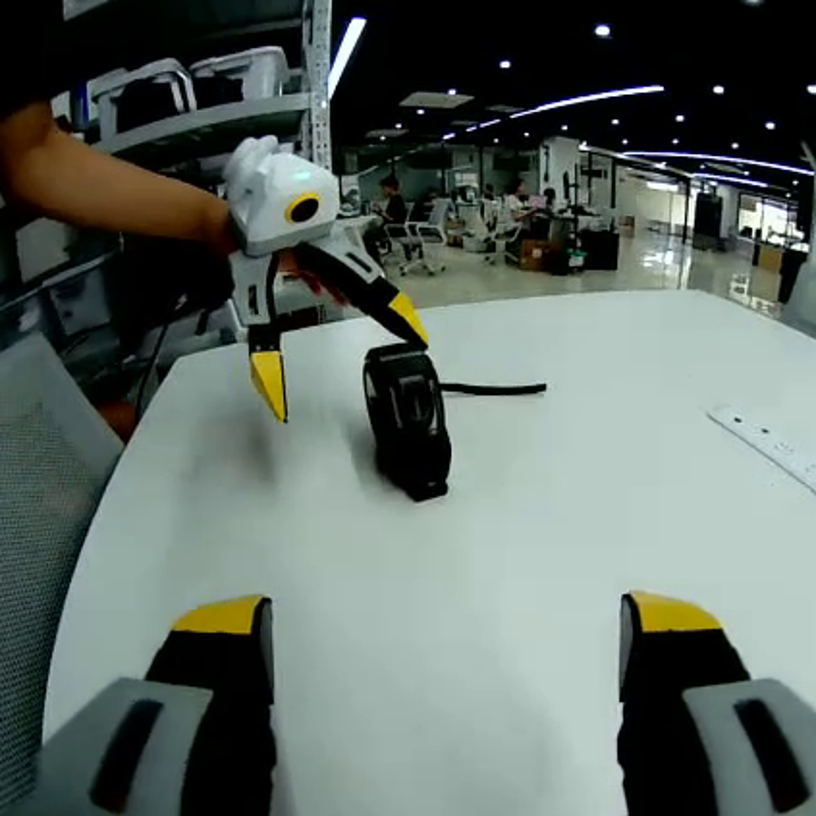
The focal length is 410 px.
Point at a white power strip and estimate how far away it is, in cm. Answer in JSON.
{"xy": [720, 413], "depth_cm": 36.2}
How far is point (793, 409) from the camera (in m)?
0.368
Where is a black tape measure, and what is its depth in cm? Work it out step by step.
Position in the image: (398, 373)
Opposite edges: (394, 344), (422, 500)
Apparent size = sqrt((422 - 394)^2 + (500 - 344)^2) = 158 px
Physical size: about 10.8 cm
Distance = focal length * physical size / apparent size = 410 * 10.8 / 158 = 28.0 cm
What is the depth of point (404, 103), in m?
4.581
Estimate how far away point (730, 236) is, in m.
4.822
